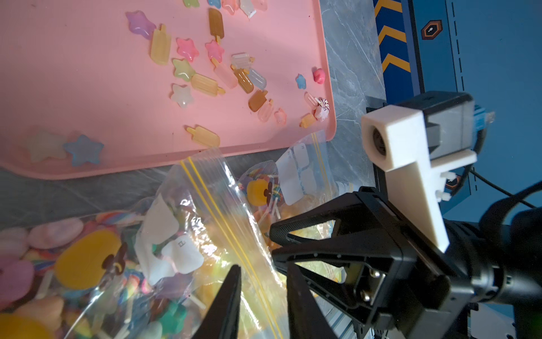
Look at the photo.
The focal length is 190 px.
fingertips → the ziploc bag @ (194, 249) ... 2.1 inches.
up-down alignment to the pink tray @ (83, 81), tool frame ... Up: 3.0 inches.
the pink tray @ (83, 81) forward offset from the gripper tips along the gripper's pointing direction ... 3.6 inches.
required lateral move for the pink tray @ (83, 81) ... Left.
